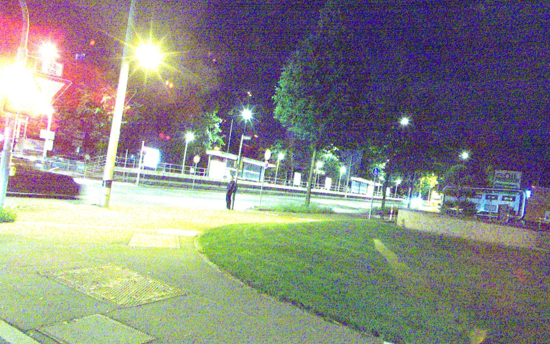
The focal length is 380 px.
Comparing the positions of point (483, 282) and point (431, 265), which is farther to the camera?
point (431, 265)

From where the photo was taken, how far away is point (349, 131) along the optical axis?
2473 centimetres

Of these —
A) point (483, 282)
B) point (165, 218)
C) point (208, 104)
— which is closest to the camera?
point (483, 282)

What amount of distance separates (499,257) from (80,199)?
630 inches

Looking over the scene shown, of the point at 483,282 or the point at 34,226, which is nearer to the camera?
the point at 483,282

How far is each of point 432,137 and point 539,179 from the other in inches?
1224

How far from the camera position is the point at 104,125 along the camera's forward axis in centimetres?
4765

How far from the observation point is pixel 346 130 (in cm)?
2328

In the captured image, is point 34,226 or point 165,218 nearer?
point 34,226

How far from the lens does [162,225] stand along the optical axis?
10.3 metres

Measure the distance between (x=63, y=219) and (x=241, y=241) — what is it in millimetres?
4884

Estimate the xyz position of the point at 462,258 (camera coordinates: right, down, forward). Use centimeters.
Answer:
(305, 134, 598)

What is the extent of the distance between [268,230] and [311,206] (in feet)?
50.3

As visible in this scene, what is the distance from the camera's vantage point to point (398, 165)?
1490 inches

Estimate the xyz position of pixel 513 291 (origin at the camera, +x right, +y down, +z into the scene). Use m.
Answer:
(3.20, 1.54, 4.86)

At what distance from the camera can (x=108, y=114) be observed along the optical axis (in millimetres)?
47383

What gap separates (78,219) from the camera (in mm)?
10061

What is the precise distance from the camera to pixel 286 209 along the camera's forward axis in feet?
72.7

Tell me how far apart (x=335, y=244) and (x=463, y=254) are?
218cm

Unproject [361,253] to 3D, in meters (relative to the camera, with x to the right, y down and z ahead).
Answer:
(1.47, 1.32, 6.34)

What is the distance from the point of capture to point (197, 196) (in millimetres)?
26990

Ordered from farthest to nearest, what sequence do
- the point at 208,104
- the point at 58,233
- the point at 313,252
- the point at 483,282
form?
the point at 208,104 > the point at 58,233 > the point at 313,252 > the point at 483,282

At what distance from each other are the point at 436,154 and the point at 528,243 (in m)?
37.6
